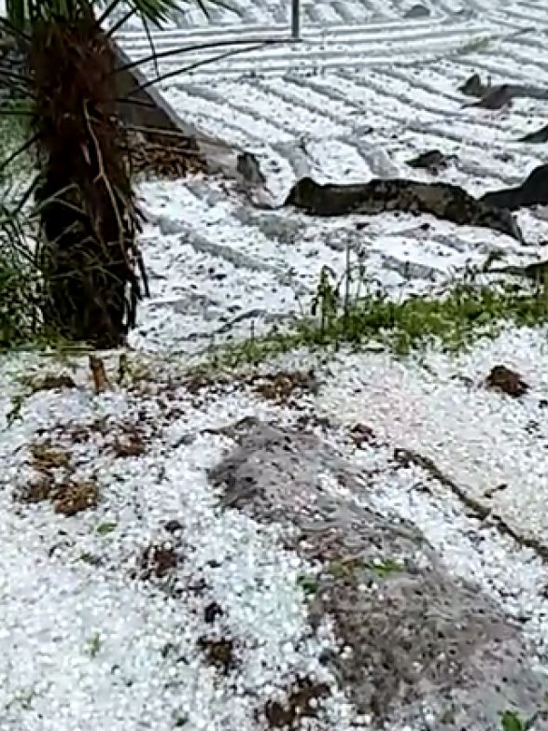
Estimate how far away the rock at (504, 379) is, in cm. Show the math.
Edge pixels: (487, 374), (528, 390)
Real span ~ 8.9 cm
Span in the image = sqrt((528 - 487)**2 + (390 - 374)**2) = 44 px
Focal length ~ 1210 px
Depth = focal length * real span / span in the image = 1210 * 8.9 / 44 = 244.8 cm
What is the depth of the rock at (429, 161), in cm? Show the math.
Edge pixels: (407, 163), (447, 163)
Real span ~ 21.3 cm
Span in the image = 447 - 407 = 40 px
Depth = focal length * real span / span in the image = 1210 * 21.3 / 40 = 644.3 cm
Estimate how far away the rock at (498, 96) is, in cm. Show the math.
Edge pixels: (476, 102), (514, 96)
Real span ~ 25.2 cm
Span in the image = sqrt((514 - 476)**2 + (102 - 96)**2) = 38 px
Depth = focal length * real span / span in the image = 1210 * 25.2 / 38 = 802.4 cm
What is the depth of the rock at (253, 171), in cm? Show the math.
Edge pixels: (242, 151), (257, 187)
Real span ~ 20.8 cm
Span in the image = sqrt((257 - 242)**2 + (187 - 151)**2) = 39 px
Depth = focal length * real span / span in the image = 1210 * 20.8 / 39 = 645.3 cm
